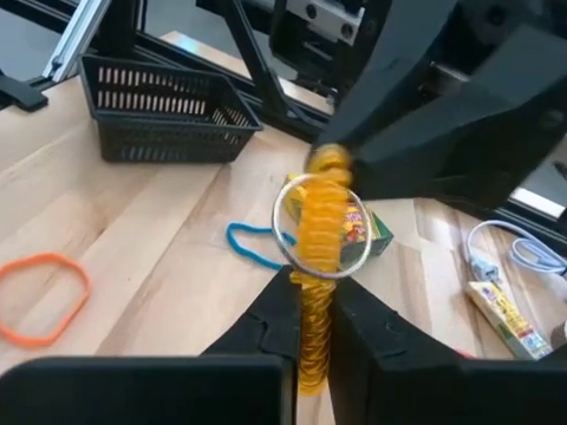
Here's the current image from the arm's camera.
the spot at pixel (261, 206) depth (from camera):
37 centimeters
measured distance the spot at pixel (261, 206) to the spot at pixel (345, 149):
28 centimeters
the spot at pixel (53, 302) observed depth:
23 centimeters
the spot at pixel (291, 98) camera distance:
54 centimeters
the spot at pixel (380, 54) depth (from camera):
12 centimeters
